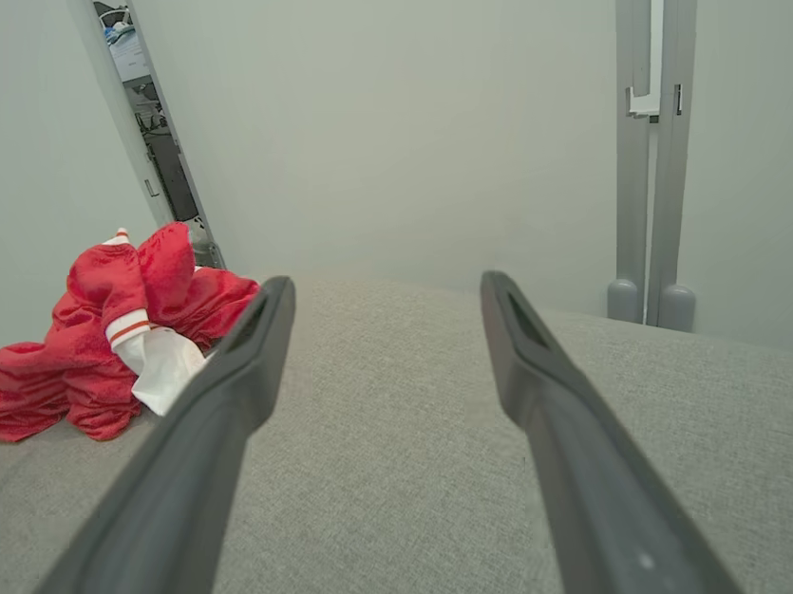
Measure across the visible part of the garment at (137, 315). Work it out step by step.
Physical size ≈ 20.1 cm
Edges: (39, 431), (191, 252)
Size in pixels = √((191 − 39)² + (431 − 252)²) = 235 px
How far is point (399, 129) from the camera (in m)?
0.79
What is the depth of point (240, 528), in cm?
25.7
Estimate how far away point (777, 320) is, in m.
0.57
